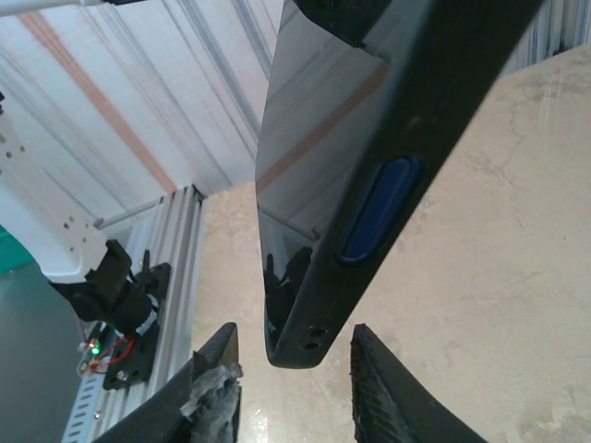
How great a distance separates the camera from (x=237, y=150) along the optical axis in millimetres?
732

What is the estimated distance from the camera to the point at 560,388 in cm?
29.5

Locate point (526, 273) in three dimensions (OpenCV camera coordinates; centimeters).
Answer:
(23.9, 5.6, 36.9)

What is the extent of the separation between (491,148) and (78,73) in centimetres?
66.3

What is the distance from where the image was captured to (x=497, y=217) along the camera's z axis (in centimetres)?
42.7

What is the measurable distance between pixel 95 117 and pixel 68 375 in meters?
0.44

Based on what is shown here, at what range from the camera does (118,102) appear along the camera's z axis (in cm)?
64.5

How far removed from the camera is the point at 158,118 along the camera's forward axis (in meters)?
0.67

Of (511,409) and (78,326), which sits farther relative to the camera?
(78,326)

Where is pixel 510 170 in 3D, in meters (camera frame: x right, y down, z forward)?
(0.281, -0.064, 0.469)

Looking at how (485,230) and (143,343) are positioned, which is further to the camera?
(143,343)

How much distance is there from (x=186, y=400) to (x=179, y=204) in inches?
27.88

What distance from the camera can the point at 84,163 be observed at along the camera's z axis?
720 millimetres

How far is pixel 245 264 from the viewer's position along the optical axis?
1.775 feet

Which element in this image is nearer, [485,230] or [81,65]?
[485,230]

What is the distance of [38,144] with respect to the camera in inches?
26.93

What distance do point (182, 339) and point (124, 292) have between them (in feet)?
0.33

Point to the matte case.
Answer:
[405,120]

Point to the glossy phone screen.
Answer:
(309, 129)

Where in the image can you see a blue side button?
(378, 209)
